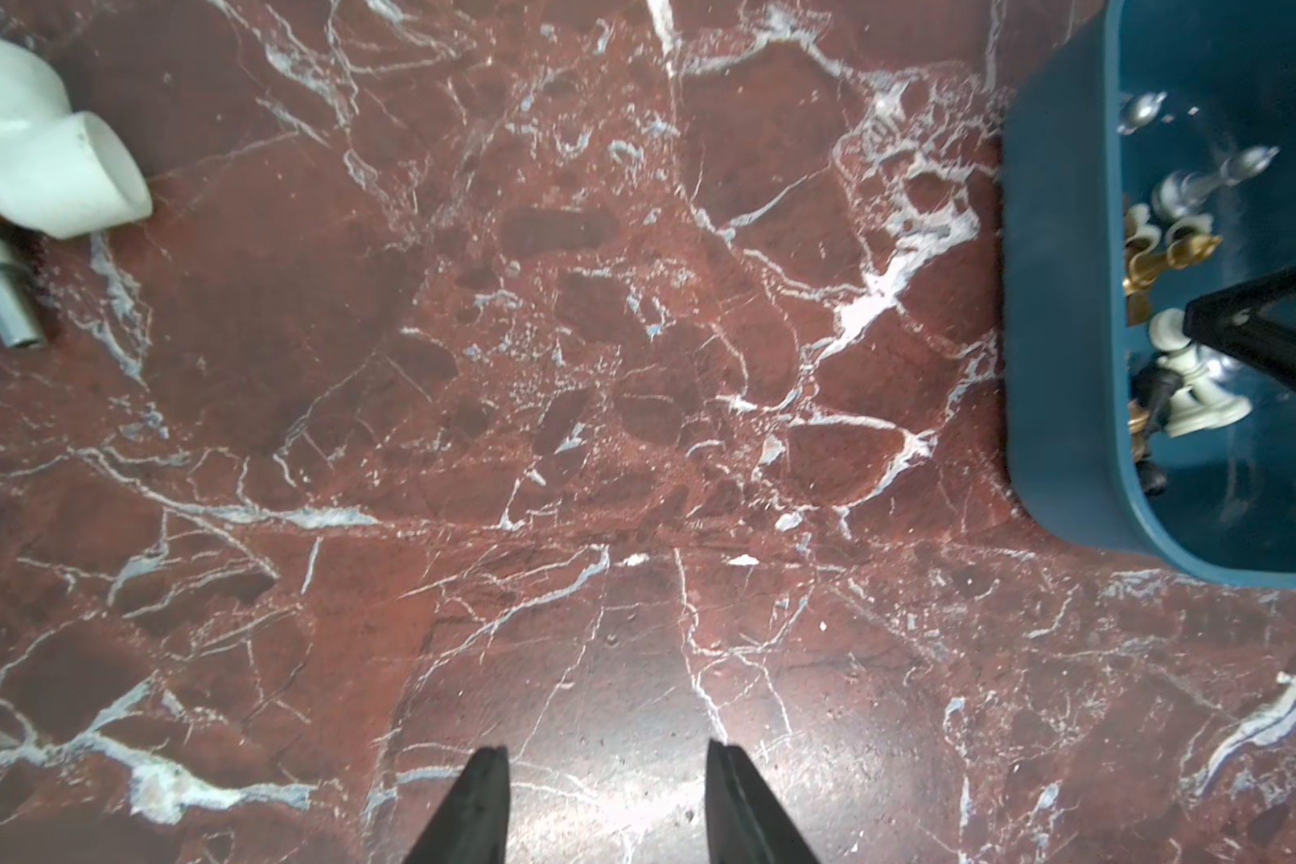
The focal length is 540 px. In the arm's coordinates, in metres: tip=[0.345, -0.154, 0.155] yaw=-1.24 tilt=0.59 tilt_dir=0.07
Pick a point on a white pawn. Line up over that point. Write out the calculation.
White pawn: pixel (1205, 406)
Where the gripper would land: (550, 621)
Gap right in the image ≈ 0.326 m
Gap up in the image ≈ 0.091 m
Image right, in the arm's axes = (cos(yaw), sin(yaw)) = (cos(-1.24), sin(-1.24)) = (0.325, -0.946)
Image up, in the arm's axes = (-sin(yaw), cos(yaw)) = (0.946, 0.325)
Move = gap right × image right + gap up × image up = 0.326 × (0.325, -0.946) + 0.091 × (0.946, 0.325) = (0.192, -0.279) m
New position = tip + move = (0.345, -0.154) + (0.192, -0.279) = (0.537, -0.433) m
Length of the move = √(0.192² + (-0.279)²) = 0.339 m
Lined up before moving (within 0.02 m)? 0.339 ≥ 0.02, so no
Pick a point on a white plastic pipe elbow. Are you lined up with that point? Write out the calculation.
White plastic pipe elbow: pixel (57, 174)
Where the gripper would land: (550, 621)
Gap right in the image ≈ -0.175 m
Gap up in the image ≈ 0.154 m
Image right, in the arm's axes = (cos(yaw), sin(yaw)) = (cos(-1.24), sin(-1.24)) = (0.325, -0.946)
Image up, in the arm's axes = (-sin(yaw), cos(yaw)) = (0.946, 0.325)
Move = gap right × image right + gap up × image up = -0.175 × (0.325, -0.946) + 0.154 × (0.946, 0.325) = (0.089, 0.216) m
New position = tip + move = (0.345, -0.154) + (0.089, 0.216) = (0.434, 0.062) m
Length of the move = √(0.089² + 0.216²) = 0.234 m
Lined up (within 0.02 m)? 0.234 ≥ 0.02, so no
